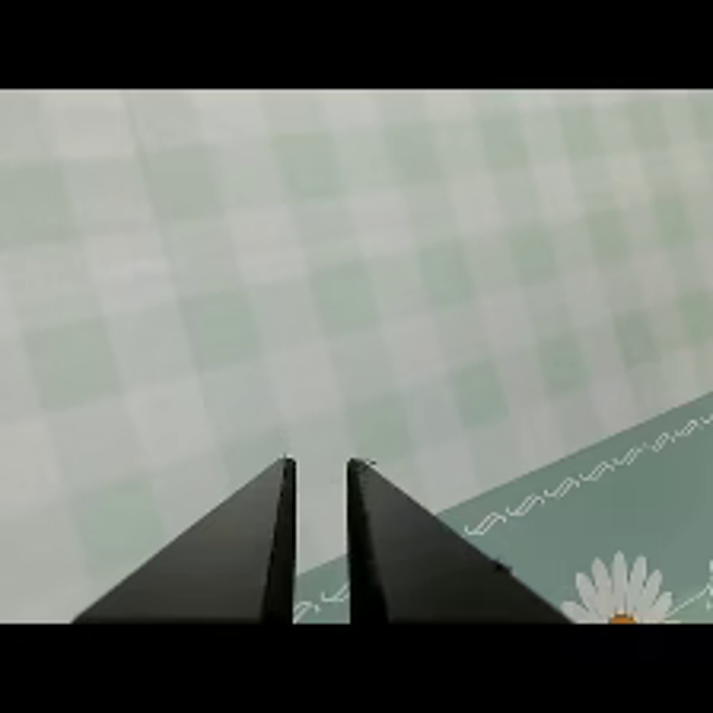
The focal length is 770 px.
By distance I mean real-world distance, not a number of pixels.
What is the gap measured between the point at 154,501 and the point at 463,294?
0.757 feet

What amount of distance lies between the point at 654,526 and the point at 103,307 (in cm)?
40.4

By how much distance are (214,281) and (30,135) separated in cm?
11.2

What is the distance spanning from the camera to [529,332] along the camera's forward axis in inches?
19.93

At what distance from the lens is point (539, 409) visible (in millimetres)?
502

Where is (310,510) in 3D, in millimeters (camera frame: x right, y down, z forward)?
(-12, 77, 412)

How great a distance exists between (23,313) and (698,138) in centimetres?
53.9

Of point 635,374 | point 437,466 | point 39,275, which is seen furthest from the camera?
point 635,374

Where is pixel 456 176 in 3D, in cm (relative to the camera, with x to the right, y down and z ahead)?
(8.0, -12.4, 49.2)

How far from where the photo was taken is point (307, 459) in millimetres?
415

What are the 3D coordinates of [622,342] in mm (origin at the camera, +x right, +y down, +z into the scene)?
(208, -19, 549)

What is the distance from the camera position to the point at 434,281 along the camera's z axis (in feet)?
1.55

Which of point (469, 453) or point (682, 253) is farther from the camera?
point (682, 253)

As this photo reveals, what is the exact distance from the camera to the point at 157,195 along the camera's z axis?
39.3 centimetres

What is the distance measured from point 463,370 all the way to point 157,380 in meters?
0.19

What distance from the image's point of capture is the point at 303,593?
40.4 centimetres

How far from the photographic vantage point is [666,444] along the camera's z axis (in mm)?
558

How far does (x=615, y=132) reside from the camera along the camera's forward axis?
57.3 centimetres

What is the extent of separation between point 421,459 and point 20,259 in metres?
0.24

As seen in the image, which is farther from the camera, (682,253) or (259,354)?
(682,253)

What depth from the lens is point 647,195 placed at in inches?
22.92

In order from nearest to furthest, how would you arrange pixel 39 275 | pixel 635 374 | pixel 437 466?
pixel 39 275 → pixel 437 466 → pixel 635 374

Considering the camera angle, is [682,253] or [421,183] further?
[682,253]
